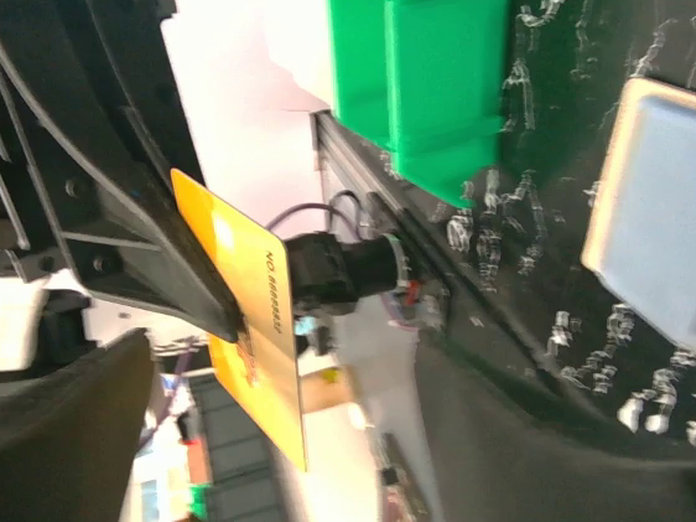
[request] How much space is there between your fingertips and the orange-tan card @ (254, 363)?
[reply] Roughly 0.016 m.
